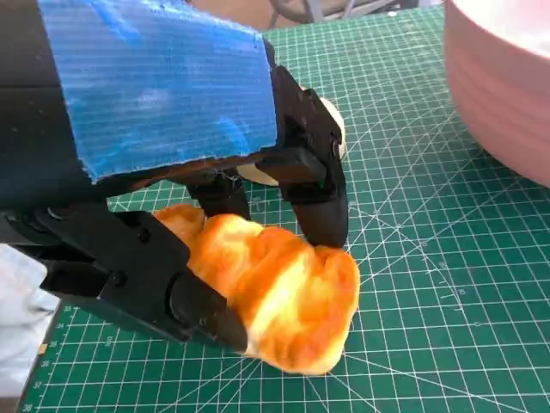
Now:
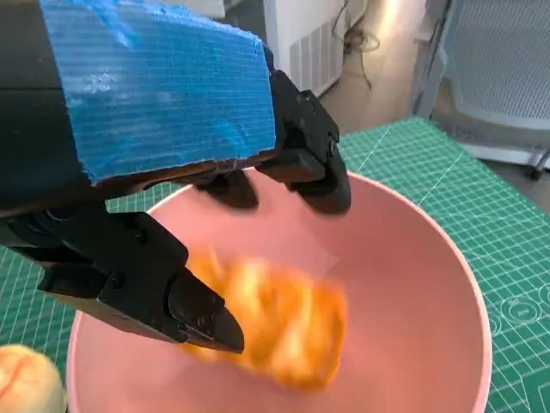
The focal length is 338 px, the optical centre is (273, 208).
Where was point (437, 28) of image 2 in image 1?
out of view
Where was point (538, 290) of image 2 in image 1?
out of view
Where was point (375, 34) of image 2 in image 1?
out of view
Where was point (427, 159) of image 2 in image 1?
out of view
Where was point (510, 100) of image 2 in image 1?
out of view
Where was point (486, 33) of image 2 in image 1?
out of view
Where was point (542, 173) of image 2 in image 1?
out of view
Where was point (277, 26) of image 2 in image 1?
out of view
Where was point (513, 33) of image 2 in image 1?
out of view
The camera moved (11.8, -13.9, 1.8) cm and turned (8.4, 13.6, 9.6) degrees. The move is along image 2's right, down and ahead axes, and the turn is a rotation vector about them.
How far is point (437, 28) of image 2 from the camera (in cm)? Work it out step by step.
Match in image 1: out of view, so can't triangulate
Estimated depth: about 77.8 cm
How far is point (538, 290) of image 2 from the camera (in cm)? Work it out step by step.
Match in image 1: out of view, so can't triangulate
Estimated depth: about 25.6 cm
